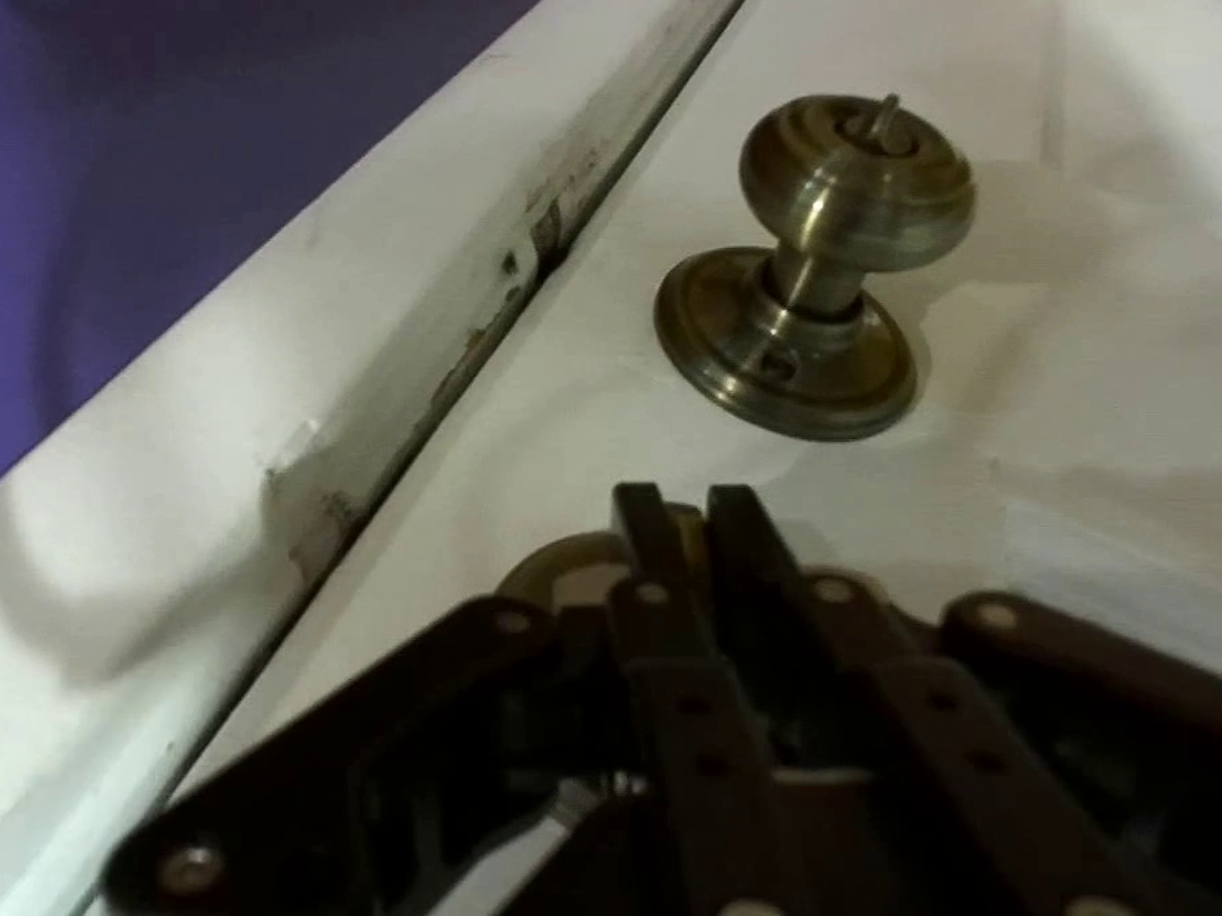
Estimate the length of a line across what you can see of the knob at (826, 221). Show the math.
Actual size ≈ 7.6 cm
Opposite edges: (758, 423), (868, 99)
Size in the image = √((868 − 758)² + (423 − 99)²) = 342 px
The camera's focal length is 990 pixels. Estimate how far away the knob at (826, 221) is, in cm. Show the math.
Distance = focal length × actual size ÷ size in the image = 990 × 7.6 ÷ 342 = 22.0 cm
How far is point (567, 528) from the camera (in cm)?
20.2
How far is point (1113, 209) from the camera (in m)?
0.34
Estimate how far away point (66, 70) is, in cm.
27.7
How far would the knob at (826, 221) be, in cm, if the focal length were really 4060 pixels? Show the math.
Distance = focal length × actual size ÷ size in the image = 4060 × 7.6 ÷ 342 = 90.2 cm
